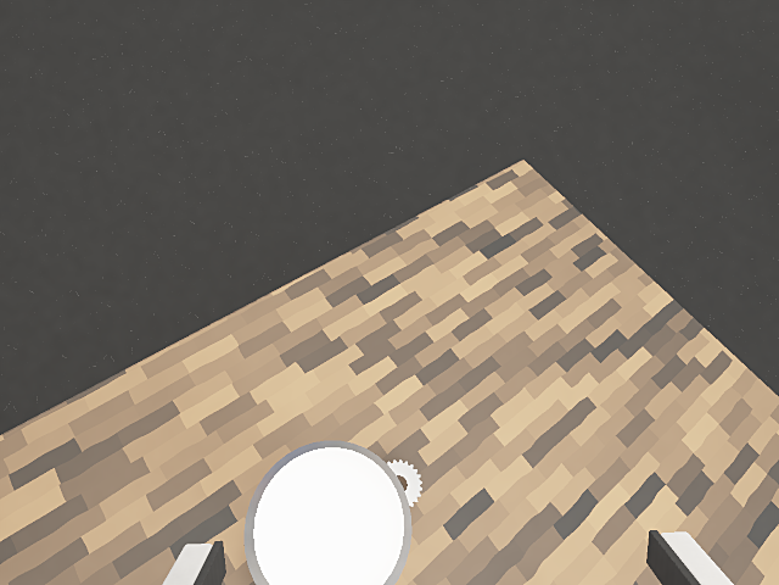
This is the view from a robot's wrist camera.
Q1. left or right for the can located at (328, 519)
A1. Left

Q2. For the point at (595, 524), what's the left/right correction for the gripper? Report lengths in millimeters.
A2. Right by 126 mm

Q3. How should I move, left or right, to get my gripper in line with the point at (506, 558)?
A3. Right

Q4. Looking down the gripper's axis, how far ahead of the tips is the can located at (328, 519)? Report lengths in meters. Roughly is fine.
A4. 0.06 m

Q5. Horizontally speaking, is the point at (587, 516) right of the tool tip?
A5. Yes

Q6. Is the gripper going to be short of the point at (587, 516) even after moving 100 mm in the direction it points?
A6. Yes

